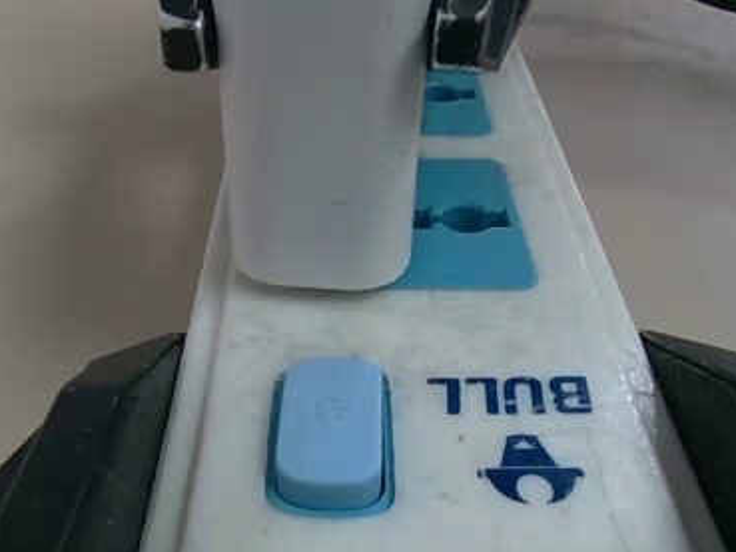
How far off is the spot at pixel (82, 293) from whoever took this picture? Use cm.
Roughly 15.5 cm
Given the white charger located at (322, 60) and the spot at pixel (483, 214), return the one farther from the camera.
The spot at pixel (483, 214)
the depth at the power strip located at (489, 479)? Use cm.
Roughly 8.0 cm
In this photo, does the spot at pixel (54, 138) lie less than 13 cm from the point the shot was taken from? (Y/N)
N
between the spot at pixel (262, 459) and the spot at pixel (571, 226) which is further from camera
The spot at pixel (571, 226)
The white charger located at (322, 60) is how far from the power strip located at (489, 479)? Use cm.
Roughly 4.6 cm
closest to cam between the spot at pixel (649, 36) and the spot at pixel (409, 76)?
The spot at pixel (409, 76)
